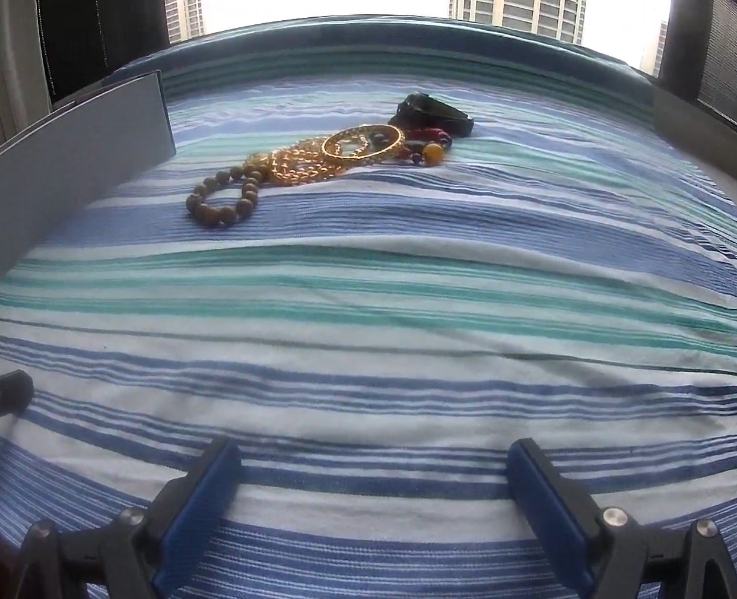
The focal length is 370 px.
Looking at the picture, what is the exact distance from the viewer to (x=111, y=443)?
107 millimetres

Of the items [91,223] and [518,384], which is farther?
[91,223]

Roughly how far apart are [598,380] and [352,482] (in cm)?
10.8

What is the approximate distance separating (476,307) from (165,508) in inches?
5.58

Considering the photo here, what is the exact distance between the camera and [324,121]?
364 mm

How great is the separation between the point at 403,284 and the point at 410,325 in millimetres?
26

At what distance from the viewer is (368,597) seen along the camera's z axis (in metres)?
0.076

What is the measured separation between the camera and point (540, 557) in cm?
8.1

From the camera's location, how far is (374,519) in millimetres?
94

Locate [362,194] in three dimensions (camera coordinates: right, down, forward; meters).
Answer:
(-0.004, -0.069, 0.233)

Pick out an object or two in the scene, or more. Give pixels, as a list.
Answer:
- gold bangle (362, 143)
- wooden bead bracelet (227, 194)

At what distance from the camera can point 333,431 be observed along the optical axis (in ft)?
0.382

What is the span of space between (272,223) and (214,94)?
1.840 feet

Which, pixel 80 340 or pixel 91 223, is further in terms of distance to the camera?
pixel 91 223

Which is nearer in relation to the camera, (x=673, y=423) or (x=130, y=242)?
(x=673, y=423)

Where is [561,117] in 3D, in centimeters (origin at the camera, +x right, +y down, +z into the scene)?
(29.6, -29.2, 45.8)

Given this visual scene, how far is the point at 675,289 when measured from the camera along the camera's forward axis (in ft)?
0.569

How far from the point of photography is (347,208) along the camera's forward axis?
22.0 cm
